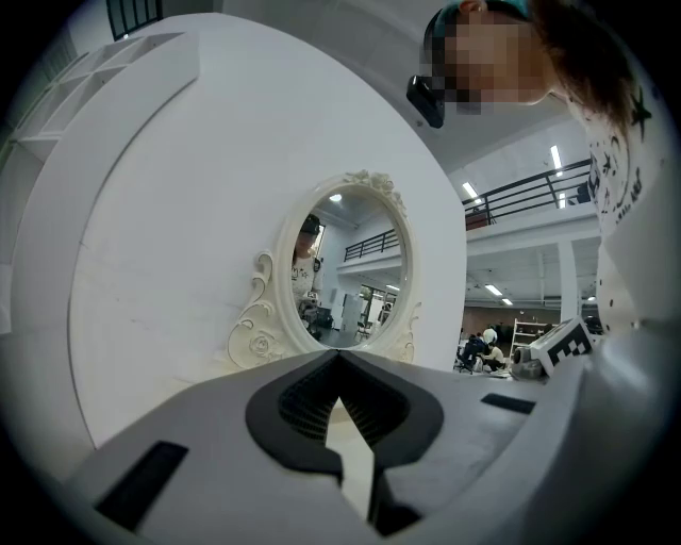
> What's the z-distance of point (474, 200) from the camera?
approximately 2741 millimeters
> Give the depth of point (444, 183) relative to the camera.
approximately 946 millimeters
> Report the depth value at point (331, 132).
approximately 543 millimeters
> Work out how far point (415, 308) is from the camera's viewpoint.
approximately 602 millimeters
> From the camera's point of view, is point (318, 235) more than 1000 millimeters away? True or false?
false
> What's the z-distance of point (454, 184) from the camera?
approximately 4152 millimeters
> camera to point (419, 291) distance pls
approximately 615 millimeters
